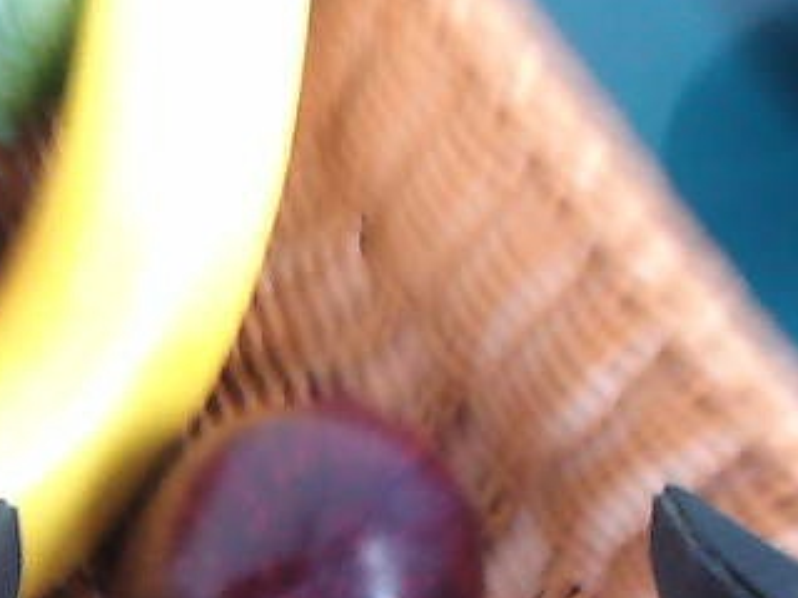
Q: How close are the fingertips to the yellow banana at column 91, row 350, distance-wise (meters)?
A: 0.082
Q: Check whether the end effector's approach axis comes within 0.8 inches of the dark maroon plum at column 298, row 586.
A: nope
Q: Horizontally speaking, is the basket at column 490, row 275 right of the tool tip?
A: yep
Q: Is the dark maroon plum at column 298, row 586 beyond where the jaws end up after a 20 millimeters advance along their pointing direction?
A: yep
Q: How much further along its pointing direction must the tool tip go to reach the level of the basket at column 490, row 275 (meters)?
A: 0.099
